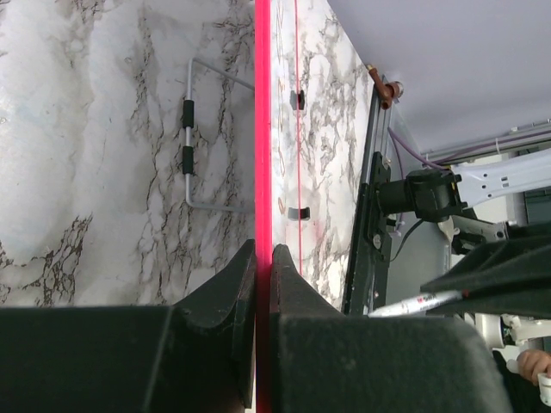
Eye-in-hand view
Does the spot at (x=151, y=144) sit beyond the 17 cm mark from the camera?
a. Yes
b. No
a.
